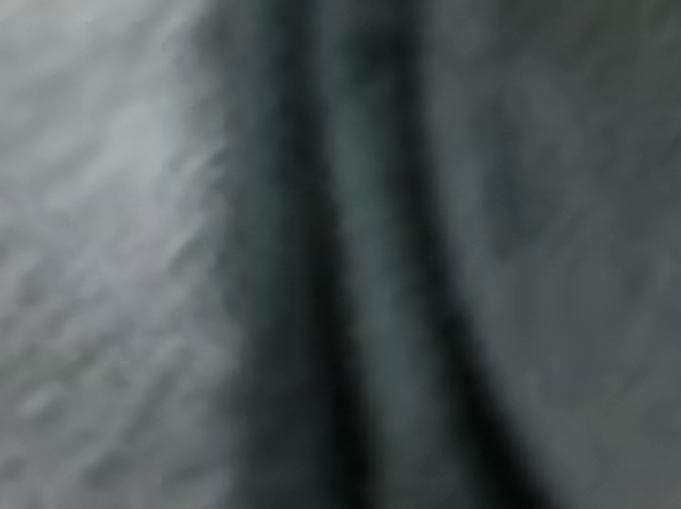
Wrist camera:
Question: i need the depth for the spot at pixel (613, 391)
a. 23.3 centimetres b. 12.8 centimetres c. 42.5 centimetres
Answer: b.

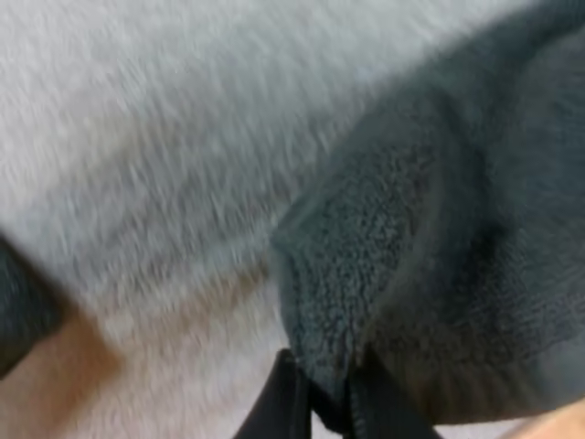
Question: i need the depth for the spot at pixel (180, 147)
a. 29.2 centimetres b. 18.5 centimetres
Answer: a.

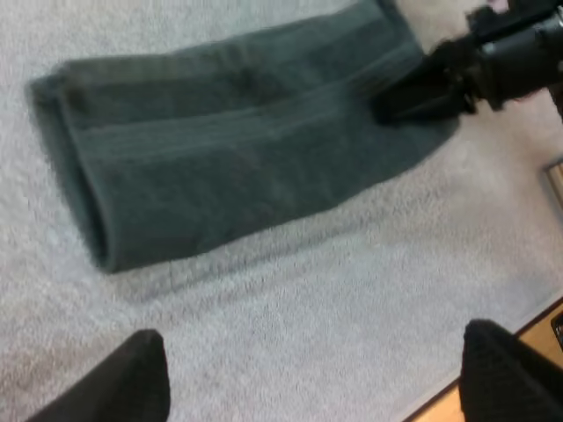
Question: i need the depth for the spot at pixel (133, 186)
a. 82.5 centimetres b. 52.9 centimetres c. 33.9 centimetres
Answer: c.

